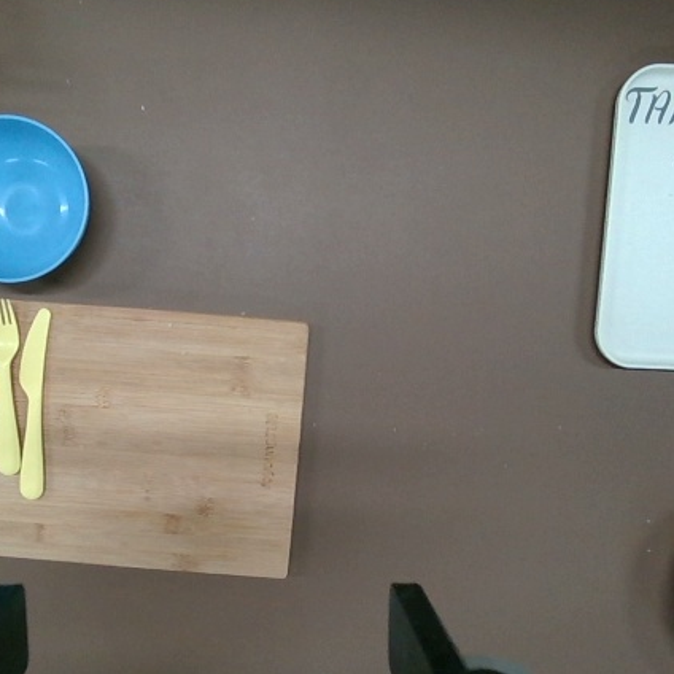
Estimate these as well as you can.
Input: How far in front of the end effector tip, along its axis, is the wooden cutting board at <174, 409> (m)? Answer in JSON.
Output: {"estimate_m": 0.392}
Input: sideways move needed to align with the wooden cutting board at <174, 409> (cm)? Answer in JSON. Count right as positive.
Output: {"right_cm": -5.7}
